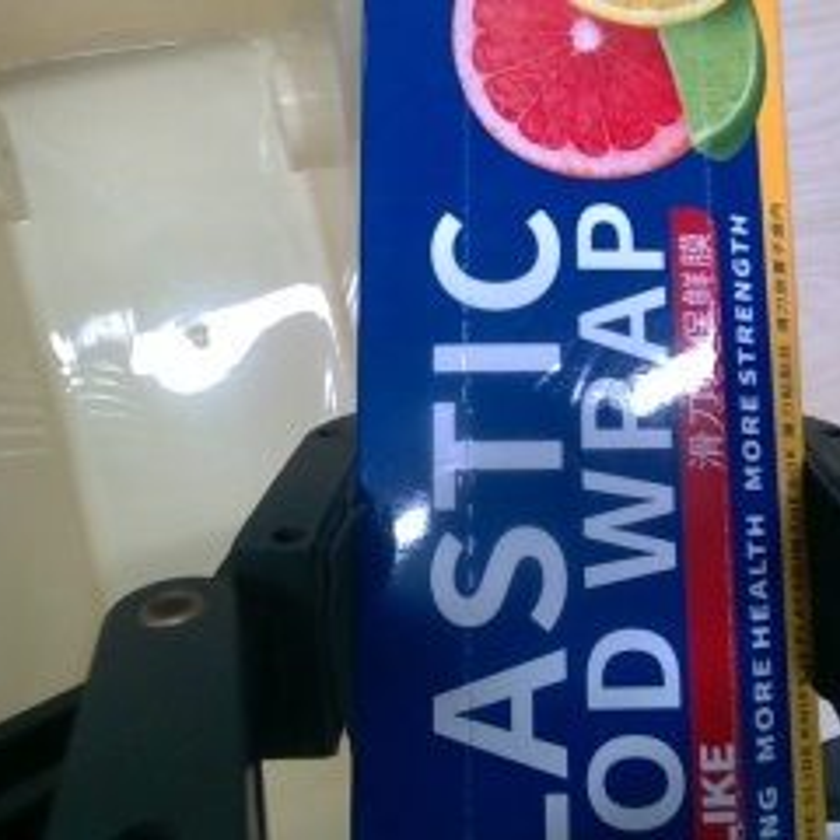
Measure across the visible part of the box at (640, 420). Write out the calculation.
Actual size: about 5.1 cm
Edge pixels: (358, 420), (803, 420)
Size in pixels = 803 - 358 = 445 px
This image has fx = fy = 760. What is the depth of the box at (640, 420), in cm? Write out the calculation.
Depth = focal length * actual size / size in pixels = 760 * 5.1 / 445 = 8.7 cm
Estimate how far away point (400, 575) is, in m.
0.08
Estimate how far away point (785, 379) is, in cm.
8.9
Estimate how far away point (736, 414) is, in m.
0.09
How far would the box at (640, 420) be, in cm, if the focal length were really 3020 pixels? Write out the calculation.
Depth = focal length * actual size / size in pixels = 3020 * 5.1 / 445 = 34.6 cm
